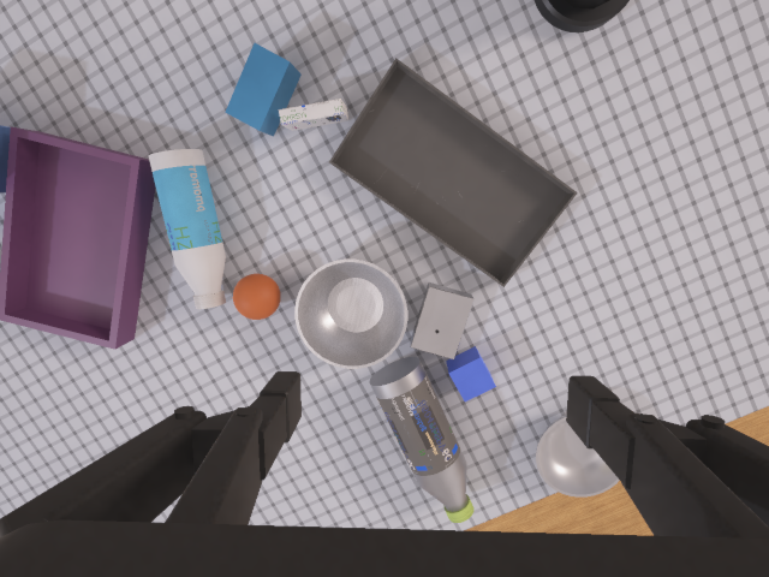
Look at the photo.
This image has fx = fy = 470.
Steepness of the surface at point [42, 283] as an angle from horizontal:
0°
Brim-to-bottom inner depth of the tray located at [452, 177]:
2.0 centimeters
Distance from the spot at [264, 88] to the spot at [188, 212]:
13.4 centimeters
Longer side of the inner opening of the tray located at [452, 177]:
20.6 centimeters
